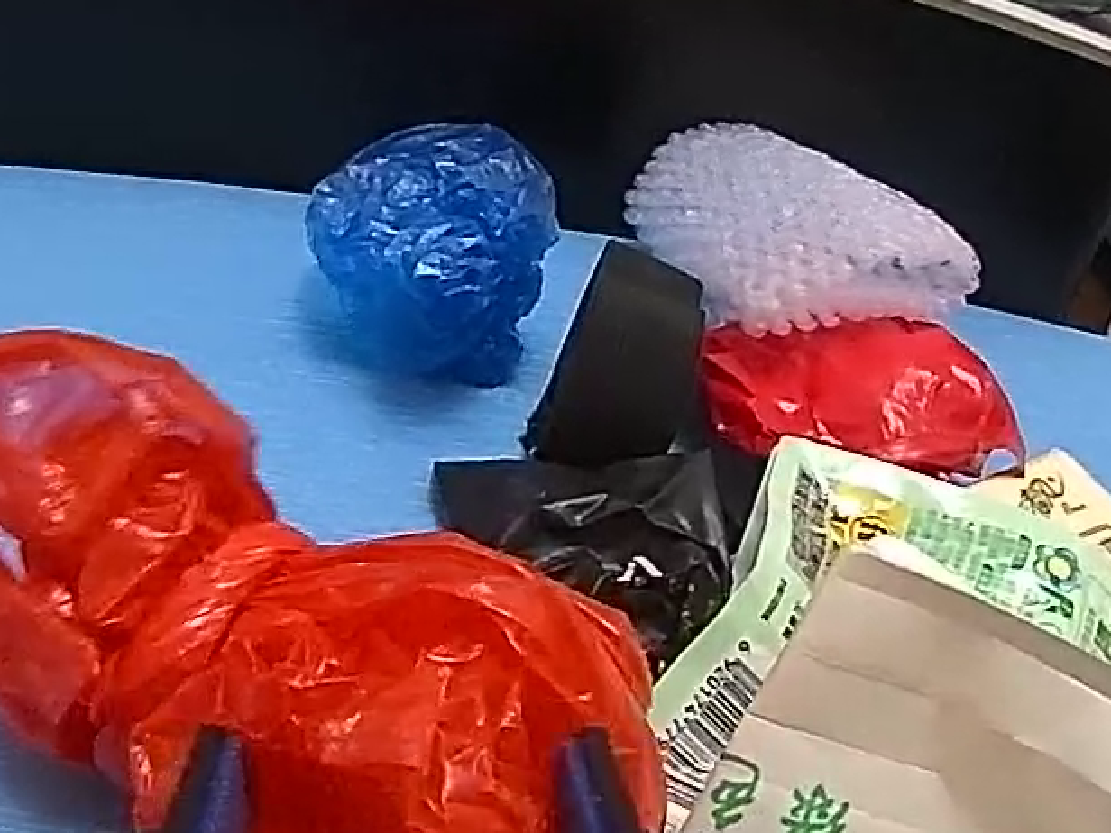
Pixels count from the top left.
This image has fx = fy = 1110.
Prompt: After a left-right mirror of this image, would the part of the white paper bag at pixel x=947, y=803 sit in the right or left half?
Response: left

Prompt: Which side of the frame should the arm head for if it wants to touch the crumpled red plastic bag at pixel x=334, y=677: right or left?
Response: left

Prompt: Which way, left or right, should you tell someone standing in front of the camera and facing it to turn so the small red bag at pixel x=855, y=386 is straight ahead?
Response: left

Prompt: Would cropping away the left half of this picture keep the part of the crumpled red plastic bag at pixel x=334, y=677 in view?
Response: no

